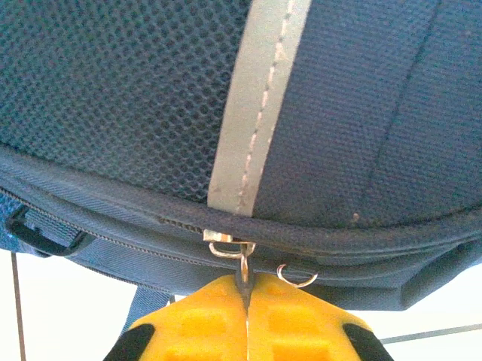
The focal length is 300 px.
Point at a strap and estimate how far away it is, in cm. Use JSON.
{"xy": [275, 24], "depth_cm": 5.6}
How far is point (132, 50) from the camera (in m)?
0.062
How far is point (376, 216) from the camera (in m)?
0.072
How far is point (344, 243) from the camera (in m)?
0.070
